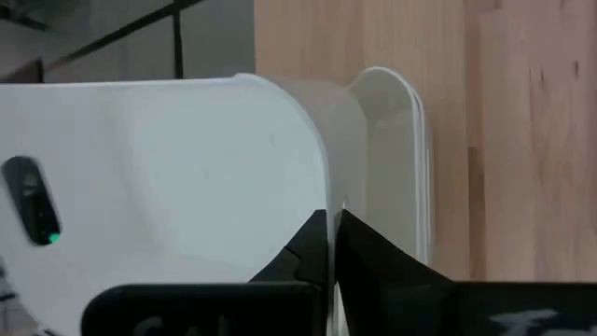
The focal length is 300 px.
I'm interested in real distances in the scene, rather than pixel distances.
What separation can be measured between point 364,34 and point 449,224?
167 millimetres

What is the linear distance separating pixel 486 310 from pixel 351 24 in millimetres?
260

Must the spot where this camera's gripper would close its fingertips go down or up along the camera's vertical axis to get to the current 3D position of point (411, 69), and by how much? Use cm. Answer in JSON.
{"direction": "up", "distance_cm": 9.9}

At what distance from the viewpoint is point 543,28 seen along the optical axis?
309mm

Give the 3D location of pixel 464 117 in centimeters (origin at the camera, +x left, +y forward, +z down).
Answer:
(-12.1, 22.3, -4.0)

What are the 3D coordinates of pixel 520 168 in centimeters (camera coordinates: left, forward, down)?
(-23.7, 32.3, -0.3)

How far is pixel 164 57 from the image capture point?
190.0cm

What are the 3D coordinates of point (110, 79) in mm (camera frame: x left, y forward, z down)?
(1432, 2245, -684)

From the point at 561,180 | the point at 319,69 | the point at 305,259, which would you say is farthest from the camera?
the point at 561,180

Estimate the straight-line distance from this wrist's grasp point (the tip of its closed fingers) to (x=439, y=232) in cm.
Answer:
16.1

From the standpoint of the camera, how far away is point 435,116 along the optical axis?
0.761 ft

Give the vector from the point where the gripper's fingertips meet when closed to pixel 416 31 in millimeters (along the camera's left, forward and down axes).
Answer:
(-80, 124, -128)

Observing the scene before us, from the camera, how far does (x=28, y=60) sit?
2.987 metres

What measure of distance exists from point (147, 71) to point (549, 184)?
2226 mm

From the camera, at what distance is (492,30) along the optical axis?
0.332m

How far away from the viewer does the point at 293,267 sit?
6.5 cm

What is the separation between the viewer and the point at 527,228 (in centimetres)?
32.3

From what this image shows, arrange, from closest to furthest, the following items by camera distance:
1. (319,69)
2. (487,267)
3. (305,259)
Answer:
(305,259) → (319,69) → (487,267)

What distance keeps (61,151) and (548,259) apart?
45.4 cm

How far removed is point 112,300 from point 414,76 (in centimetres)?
24.6

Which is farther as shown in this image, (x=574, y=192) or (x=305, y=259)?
(x=574, y=192)

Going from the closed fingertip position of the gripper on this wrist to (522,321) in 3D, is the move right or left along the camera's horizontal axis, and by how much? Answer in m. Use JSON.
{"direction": "right", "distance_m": 0.017}

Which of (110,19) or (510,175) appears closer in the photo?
(510,175)

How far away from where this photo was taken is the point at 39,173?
0.213 m

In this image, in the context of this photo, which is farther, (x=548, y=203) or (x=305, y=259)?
(x=548, y=203)

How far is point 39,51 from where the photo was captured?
2.862 metres
